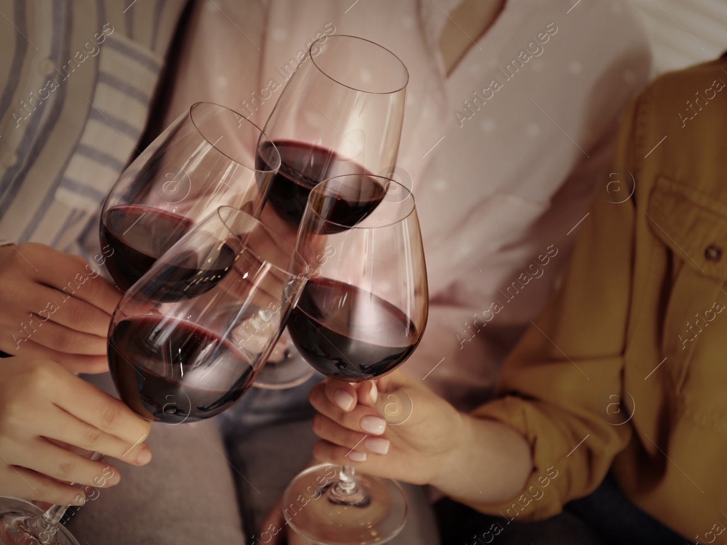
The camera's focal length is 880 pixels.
- width of the shirt cuff at (543,461) (centimetres): 9.2
- the shirt cuff at (543,461) depth from viewpoint (centimetres): 66.3
- the glass of red wine at (355,340) distance to camera (centimetres): 47.3
